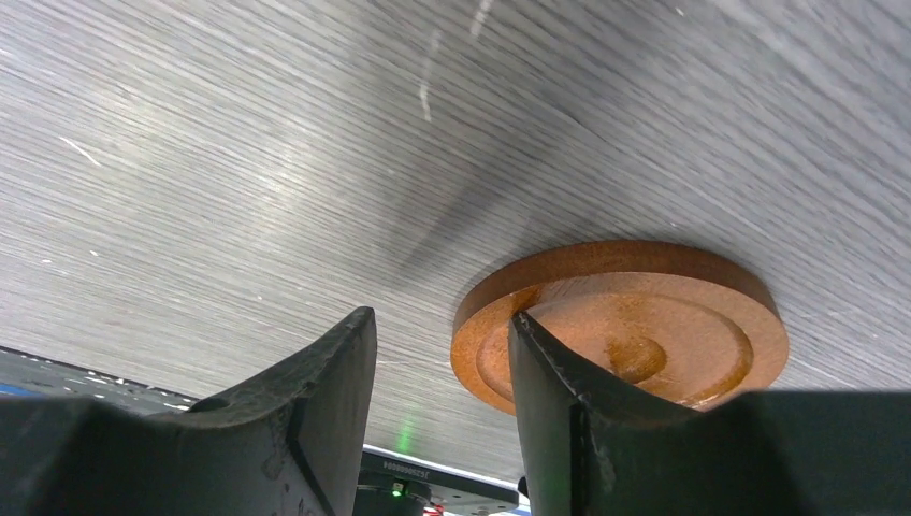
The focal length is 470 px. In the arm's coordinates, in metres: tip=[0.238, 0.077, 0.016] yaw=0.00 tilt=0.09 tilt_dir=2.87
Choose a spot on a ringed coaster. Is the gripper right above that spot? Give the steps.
Ringed coaster: at (650, 305)
Where the gripper would land: (443, 292)
Gap right in the image ~ 0.063 m
Gap up in the image ~ 0.011 m (measured parallel to the ground, though from here the point appears below the landing spot)
Image right, in the arm's axes = (cos(yaw), sin(yaw)) = (cos(0.00), sin(0.00)) = (1.000, 0.000)
Image up, in the arm's axes = (-sin(yaw), cos(yaw)) = (0.000, 1.000)
Move = gap right * image right + gap up * image up = 0.063 * (1.000, 0.000) + 0.011 * (0.000, 1.000) = (0.063, 0.011) m
New position = tip + move = (0.238, 0.077) + (0.063, 0.011) = (0.301, 0.088) m
Distance to move = sqrt(0.063**2 + 0.011**2) = 0.064 m
Lined up (within 0.02 m)? 0.064 >= 0.02, so no
